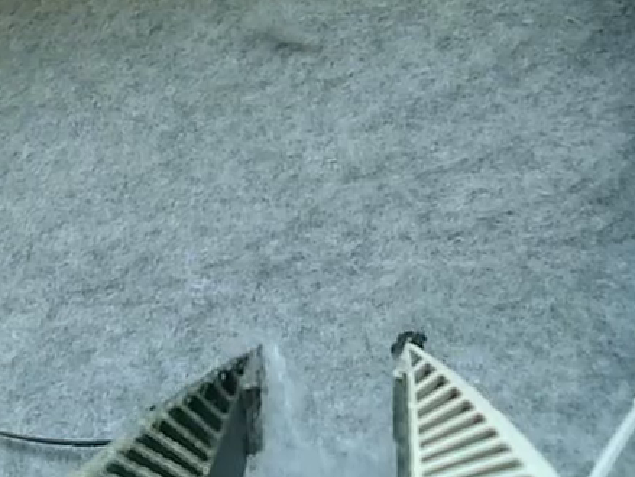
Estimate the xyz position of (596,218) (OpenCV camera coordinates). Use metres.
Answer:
(0.084, -0.006, 0.203)

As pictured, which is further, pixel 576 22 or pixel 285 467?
pixel 576 22

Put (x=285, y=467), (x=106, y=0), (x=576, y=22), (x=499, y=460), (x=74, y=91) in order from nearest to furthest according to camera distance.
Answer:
(x=499, y=460) < (x=285, y=467) < (x=576, y=22) < (x=74, y=91) < (x=106, y=0)

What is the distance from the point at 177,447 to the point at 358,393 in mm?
100

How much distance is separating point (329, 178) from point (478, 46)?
0.074 m

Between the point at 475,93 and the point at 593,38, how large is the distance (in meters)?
0.044

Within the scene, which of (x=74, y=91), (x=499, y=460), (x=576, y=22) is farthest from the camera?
(x=74, y=91)

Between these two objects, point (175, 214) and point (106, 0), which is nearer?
point (175, 214)

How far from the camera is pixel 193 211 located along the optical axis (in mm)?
249

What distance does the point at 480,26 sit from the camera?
254mm

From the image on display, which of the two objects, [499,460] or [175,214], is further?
[175,214]

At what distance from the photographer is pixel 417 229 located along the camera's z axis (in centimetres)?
21.8

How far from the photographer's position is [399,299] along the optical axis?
20.7 cm

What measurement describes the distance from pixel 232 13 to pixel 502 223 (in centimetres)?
16.4

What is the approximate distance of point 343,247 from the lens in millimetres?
223

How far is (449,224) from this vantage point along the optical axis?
21.6 cm

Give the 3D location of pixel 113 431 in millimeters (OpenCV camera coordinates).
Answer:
(-68, 64, 211)

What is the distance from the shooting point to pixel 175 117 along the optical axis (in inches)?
10.93

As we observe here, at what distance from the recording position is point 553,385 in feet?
0.599

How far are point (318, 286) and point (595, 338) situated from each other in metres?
0.084

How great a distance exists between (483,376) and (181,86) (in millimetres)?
180

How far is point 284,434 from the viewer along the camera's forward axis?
19.3 cm

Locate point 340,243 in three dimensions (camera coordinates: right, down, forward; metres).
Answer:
(0.008, 0.002, 0.224)
